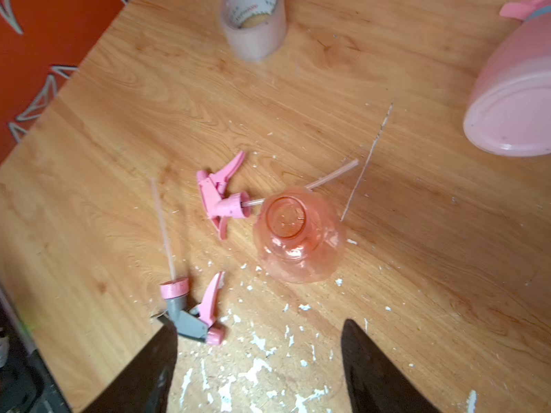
Hey, is the translucent orange bottle at (298, 236) within 6 in of your fingertips right now? Return a boolean.
true
Check whether the all-pink nozzle at (222, 200) sits less than 12 in away from the jaw tips. Return a boolean.
true
Along the direction of approach, how far does the pink-and-grey nozzle at (190, 315) lie ahead of the tips in inches?
4.6
In this wrist-cam shot, is the pink-and-grey nozzle at (190, 315) on the left or the right side of the fingers?
left
